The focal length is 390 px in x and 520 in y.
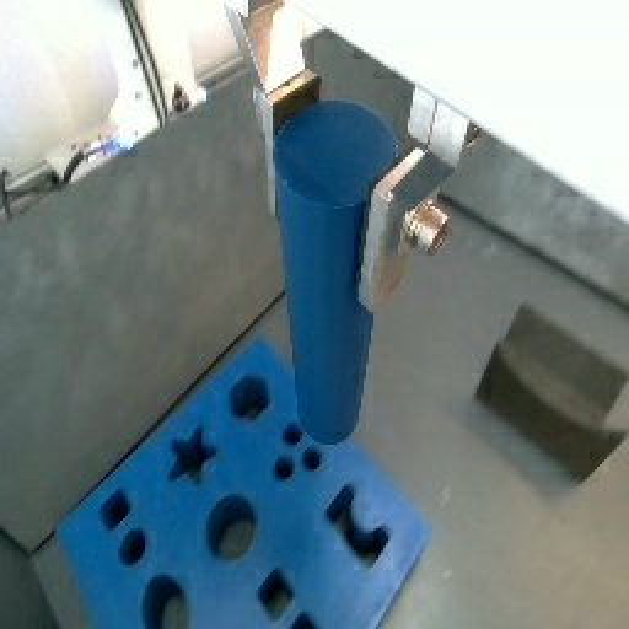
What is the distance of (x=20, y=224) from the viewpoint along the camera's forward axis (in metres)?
0.363

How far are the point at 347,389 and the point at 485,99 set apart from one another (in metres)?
0.136

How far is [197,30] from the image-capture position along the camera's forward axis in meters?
0.874

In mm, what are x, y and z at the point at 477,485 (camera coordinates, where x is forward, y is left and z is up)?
(391, -175, -129)

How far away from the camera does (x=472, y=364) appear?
1.527 ft

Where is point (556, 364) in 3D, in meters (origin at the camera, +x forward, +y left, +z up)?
(0.445, -0.291, -0.042)

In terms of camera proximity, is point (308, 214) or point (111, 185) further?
point (111, 185)

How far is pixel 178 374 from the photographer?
17.43 inches

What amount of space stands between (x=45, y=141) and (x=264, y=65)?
872 millimetres

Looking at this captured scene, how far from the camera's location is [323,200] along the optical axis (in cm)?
11.5

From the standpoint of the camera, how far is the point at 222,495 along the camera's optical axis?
1.118 feet

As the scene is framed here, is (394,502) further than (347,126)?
Yes

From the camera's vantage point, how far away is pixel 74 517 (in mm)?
333

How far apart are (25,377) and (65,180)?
36.2 centimetres

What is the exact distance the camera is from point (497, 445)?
412 millimetres

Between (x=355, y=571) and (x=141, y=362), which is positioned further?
(x=141, y=362)

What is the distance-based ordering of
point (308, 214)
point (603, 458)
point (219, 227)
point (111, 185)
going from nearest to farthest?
point (308, 214) < point (603, 458) < point (111, 185) < point (219, 227)

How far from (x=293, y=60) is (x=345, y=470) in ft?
0.915

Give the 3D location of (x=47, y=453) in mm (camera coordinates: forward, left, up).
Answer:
(370, 252, -99)

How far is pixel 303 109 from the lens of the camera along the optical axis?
0.455 feet

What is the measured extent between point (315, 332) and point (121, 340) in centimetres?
32.2

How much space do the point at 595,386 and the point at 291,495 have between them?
352mm

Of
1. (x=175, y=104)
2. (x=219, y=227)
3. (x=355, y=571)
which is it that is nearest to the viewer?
(x=355, y=571)
